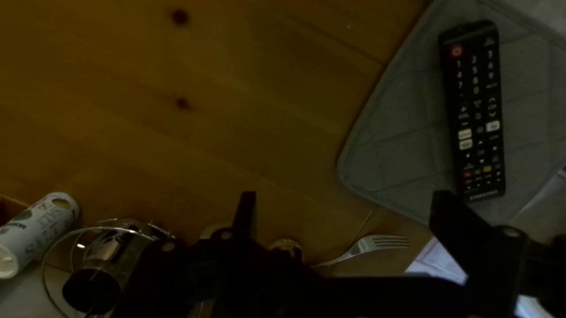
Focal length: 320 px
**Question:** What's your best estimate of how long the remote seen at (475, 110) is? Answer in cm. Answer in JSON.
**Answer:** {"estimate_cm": 16.0}

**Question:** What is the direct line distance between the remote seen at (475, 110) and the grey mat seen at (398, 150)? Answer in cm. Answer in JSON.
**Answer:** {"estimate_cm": 7.4}

